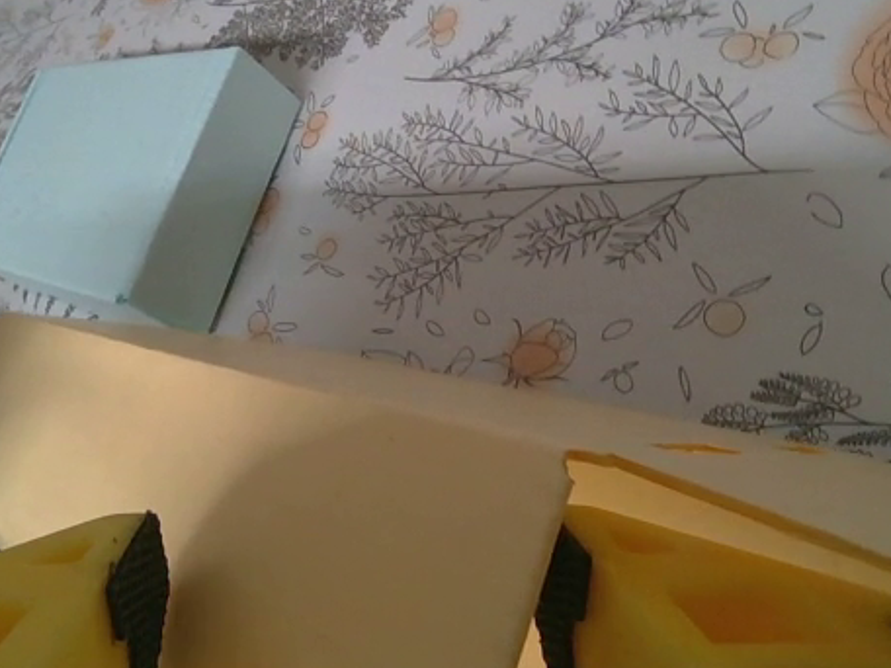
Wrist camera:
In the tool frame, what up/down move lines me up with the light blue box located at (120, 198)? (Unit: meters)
0.030 meters down
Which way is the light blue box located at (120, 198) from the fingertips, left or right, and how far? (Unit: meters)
0.082 meters left
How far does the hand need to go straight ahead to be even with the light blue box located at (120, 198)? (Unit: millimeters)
199 millimeters
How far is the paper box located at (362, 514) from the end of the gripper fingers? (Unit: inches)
0.5 inches
